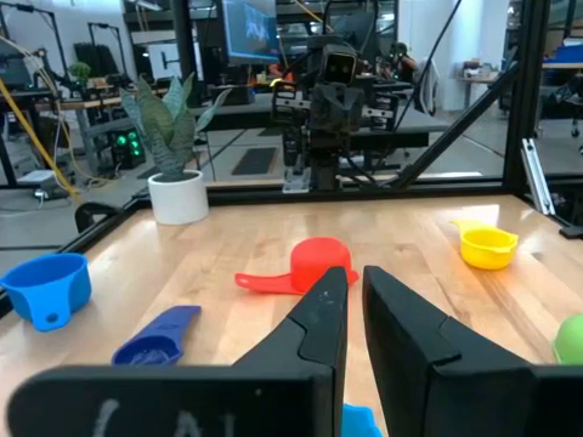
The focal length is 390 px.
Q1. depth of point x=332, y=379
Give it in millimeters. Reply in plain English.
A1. It's about 60 millimeters away.

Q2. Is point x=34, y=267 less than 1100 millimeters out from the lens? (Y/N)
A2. Y

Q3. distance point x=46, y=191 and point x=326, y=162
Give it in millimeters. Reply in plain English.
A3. About 3819 millimeters apart.

